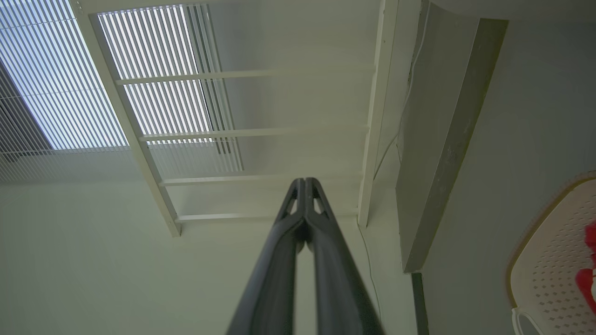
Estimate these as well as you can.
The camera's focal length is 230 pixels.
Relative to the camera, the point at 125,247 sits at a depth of 105.0 cm.
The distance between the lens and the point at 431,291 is 89.8 cm.
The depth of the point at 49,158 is 113.8 cm.
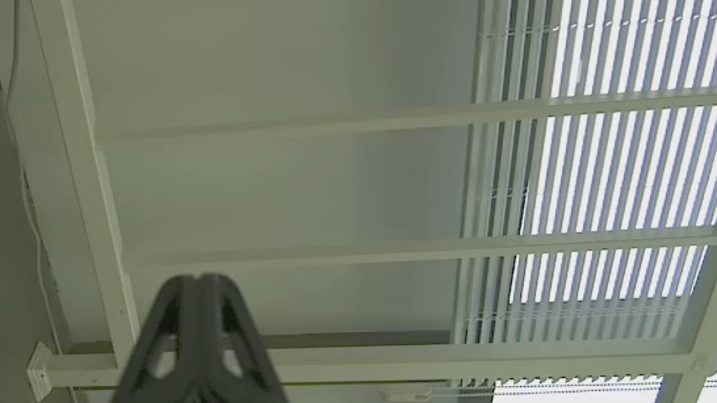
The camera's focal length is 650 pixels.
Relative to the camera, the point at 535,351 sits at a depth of 105.2 cm.
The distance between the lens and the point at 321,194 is 112.2 cm.
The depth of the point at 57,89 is 72.3 cm.
